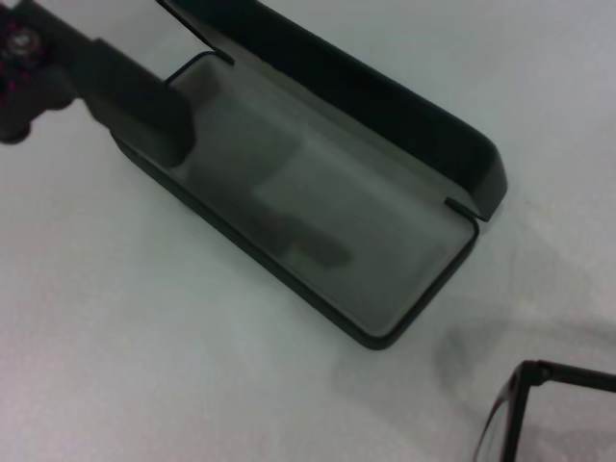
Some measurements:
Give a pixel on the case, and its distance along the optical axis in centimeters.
(318, 211), 25.0 cm
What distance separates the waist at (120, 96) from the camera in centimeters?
Waist not found
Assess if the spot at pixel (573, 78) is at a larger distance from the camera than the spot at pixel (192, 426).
Yes
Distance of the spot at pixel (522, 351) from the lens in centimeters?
21.9 cm
